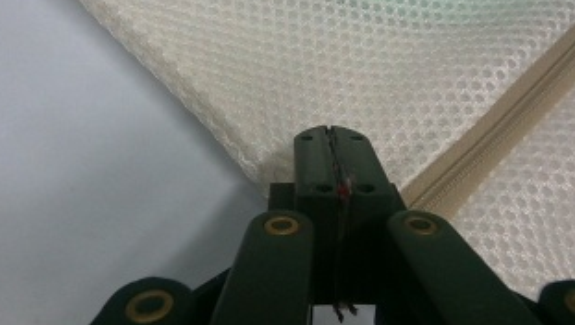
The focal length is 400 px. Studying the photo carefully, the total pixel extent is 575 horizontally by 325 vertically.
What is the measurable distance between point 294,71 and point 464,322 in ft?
0.302

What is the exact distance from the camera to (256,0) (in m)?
0.129

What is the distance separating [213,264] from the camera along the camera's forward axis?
0.104 metres

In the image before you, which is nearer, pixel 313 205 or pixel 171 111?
pixel 313 205

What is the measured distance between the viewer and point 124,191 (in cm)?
10.8

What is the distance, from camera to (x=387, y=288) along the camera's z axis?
7.3 centimetres

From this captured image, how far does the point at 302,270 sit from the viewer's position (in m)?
0.060

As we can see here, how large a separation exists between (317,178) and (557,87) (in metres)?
0.106

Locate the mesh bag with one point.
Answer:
(415,19)

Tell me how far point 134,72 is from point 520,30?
128 mm

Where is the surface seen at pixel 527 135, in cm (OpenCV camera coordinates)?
(7.8, -0.9, 12.9)

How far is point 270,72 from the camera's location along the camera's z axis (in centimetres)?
12.5

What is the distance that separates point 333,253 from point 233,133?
5.1 centimetres

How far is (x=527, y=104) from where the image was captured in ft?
0.426

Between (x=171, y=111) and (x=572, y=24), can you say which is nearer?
(x=171, y=111)

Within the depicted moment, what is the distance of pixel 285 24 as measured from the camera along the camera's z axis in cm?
12.9

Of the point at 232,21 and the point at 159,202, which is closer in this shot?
the point at 159,202

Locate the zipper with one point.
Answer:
[546,74]

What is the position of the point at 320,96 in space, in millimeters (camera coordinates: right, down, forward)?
(10, -20, 122)
